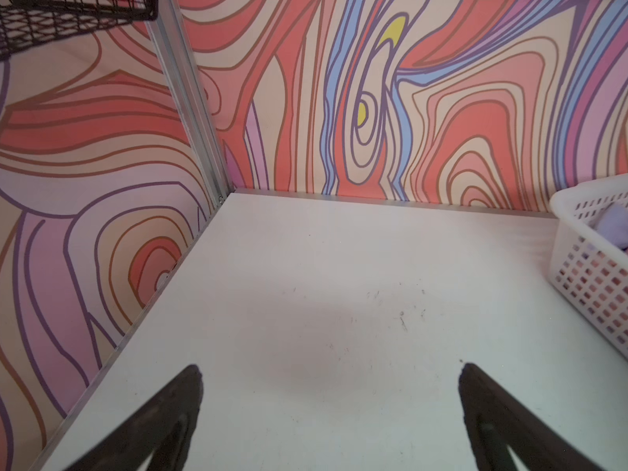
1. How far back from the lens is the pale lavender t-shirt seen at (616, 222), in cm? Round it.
29 cm
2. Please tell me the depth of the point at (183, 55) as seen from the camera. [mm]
399 mm
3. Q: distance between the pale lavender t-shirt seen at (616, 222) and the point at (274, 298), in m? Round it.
0.42 m
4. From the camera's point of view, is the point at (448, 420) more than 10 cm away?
Yep
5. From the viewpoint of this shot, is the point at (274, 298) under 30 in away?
Yep
